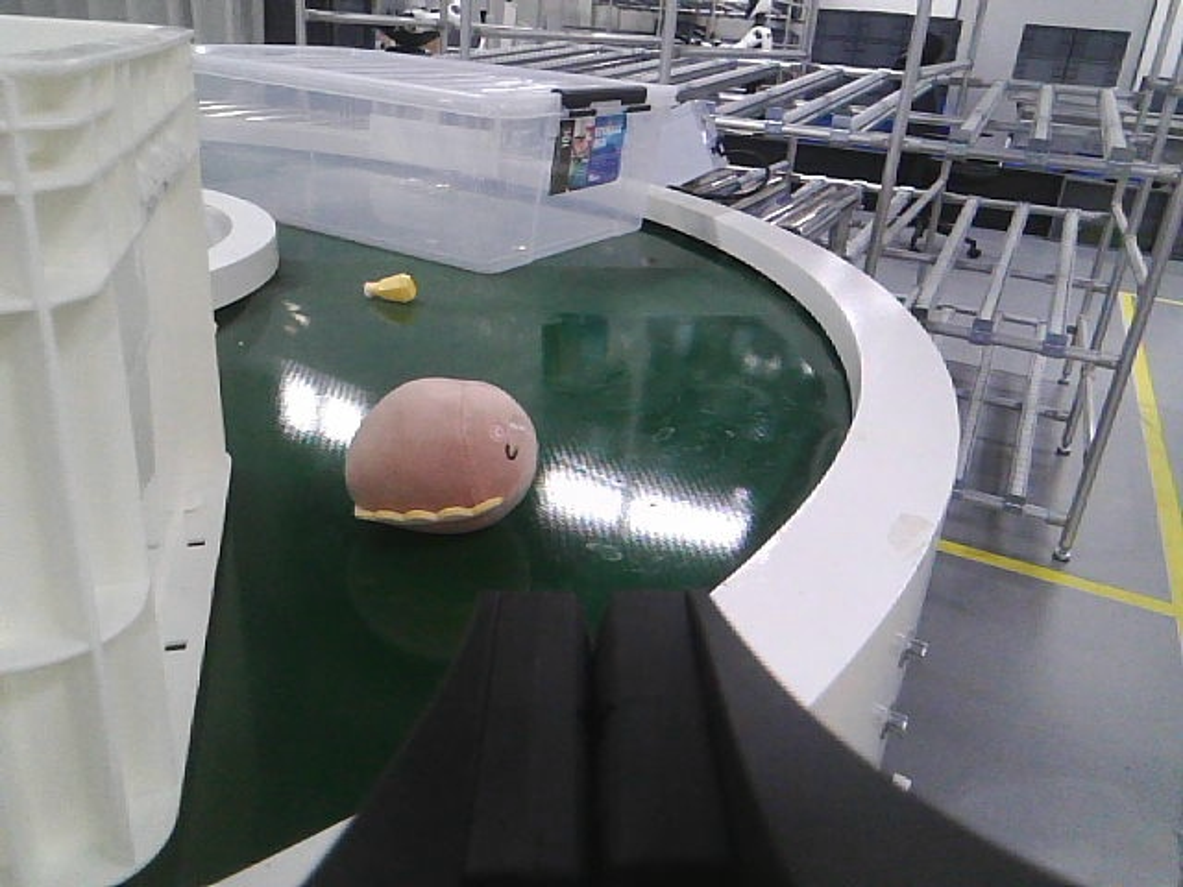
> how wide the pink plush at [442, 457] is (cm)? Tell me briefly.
The pink plush at [442, 457] is approximately 8.9 cm in width.
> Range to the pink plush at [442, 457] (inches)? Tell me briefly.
The pink plush at [442, 457] is at a depth of 16.7 in.
